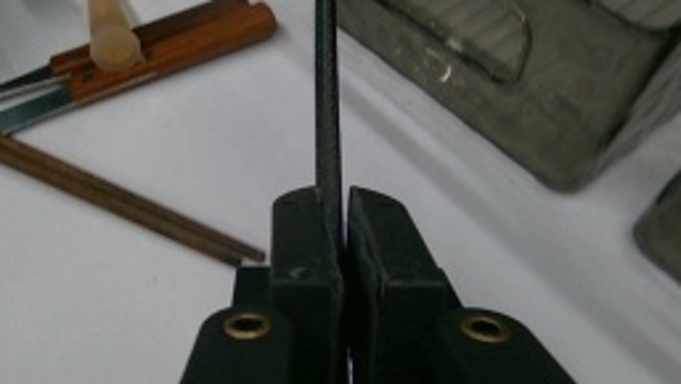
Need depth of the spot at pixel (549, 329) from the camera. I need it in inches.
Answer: 7.5 inches
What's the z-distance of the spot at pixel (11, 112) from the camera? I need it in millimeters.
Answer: 241 millimeters
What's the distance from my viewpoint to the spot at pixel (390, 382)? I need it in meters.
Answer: 0.077 meters
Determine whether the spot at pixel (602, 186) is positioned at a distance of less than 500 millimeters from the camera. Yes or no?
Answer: Yes
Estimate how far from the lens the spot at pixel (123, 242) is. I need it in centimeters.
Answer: 20.9 centimeters
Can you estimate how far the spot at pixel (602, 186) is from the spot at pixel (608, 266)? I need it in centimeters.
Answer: 3.2 centimeters
